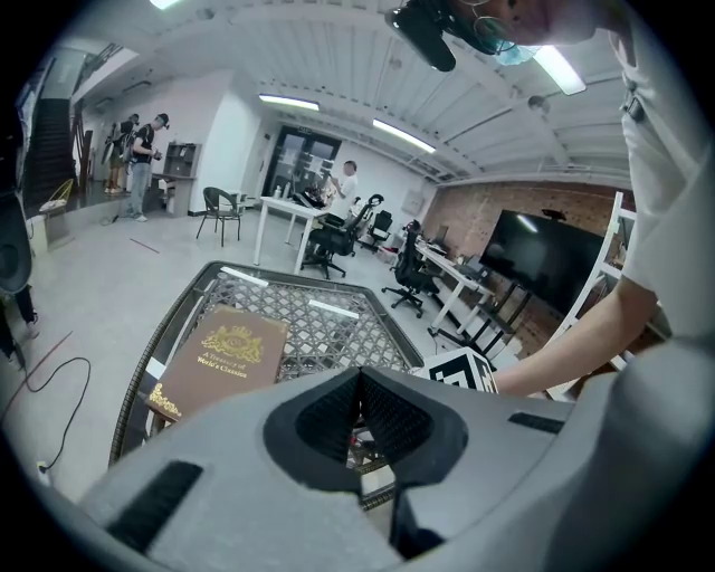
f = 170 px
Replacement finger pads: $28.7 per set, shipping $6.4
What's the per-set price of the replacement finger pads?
The replacement finger pads cost $28.7 per set.
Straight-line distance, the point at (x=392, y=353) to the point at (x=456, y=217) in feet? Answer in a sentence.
It comes to 13 ft.
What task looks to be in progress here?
Possibly handling a book with a gripper
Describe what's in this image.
A fisheye view past a gripper's dark jaws shows a brown hardcover on a patterned table, with a person's arm at the right and an office with desks, chairs, a large screen and several people behind.
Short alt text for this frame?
Fisheye gripper view of an office
